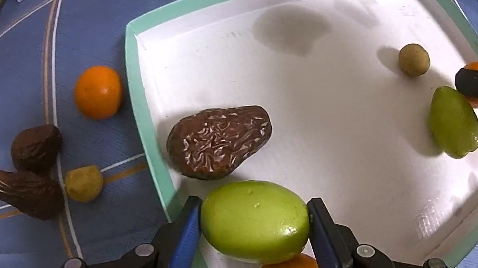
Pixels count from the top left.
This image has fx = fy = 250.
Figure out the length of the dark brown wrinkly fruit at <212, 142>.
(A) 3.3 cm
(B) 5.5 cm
(B)

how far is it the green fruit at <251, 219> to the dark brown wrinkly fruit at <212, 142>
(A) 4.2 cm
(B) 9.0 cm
(A)

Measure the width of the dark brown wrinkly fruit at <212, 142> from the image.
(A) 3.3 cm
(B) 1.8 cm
(A)

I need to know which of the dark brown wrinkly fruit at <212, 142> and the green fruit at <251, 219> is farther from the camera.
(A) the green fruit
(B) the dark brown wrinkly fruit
(B)

